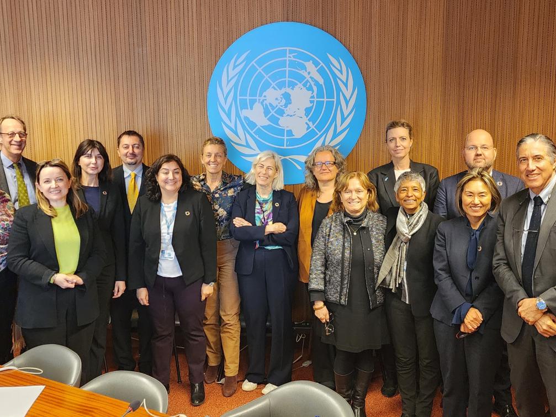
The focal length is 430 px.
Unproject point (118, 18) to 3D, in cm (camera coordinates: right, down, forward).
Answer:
(-147, -175, 397)

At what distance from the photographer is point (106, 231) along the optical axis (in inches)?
121

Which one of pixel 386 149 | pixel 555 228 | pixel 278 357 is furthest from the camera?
pixel 386 149

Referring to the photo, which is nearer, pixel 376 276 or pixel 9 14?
pixel 376 276

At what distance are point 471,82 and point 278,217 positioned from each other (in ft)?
7.15

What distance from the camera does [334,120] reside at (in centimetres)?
392

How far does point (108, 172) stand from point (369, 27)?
8.34 ft

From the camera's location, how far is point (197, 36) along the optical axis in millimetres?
3954

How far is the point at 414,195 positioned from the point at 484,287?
0.65 metres

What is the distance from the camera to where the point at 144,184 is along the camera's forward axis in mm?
3306

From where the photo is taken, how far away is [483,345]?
2393mm

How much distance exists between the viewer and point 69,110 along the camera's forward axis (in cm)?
412

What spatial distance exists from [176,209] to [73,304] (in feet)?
2.87

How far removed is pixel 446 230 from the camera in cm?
247

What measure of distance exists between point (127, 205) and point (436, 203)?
2.27 metres

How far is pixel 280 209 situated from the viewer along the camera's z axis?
3.13 meters

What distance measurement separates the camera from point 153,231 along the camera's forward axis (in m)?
2.95

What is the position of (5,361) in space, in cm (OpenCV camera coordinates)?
(-195, 109, 308)

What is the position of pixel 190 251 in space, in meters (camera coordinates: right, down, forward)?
(-0.60, 0.29, 2.98)

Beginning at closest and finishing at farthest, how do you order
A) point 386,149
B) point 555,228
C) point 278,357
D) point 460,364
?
1. point 555,228
2. point 460,364
3. point 278,357
4. point 386,149

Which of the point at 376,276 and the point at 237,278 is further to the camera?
the point at 237,278

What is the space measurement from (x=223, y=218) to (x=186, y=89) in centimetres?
147

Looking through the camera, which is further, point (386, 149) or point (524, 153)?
point (386, 149)
